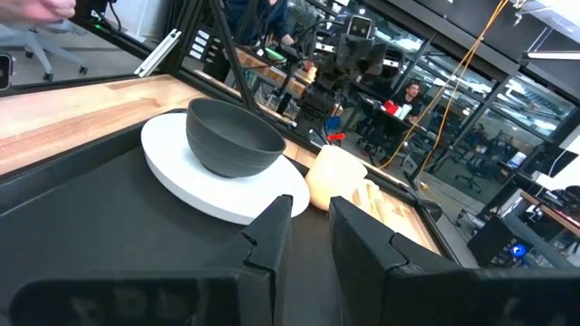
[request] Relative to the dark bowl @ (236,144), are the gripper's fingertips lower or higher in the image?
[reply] lower
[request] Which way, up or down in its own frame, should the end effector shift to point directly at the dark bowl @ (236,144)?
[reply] down
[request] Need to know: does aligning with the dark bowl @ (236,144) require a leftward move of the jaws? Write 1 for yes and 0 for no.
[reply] 1
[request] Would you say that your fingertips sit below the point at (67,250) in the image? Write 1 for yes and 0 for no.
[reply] 0
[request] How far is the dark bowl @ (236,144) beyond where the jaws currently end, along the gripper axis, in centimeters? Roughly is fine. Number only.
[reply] 26
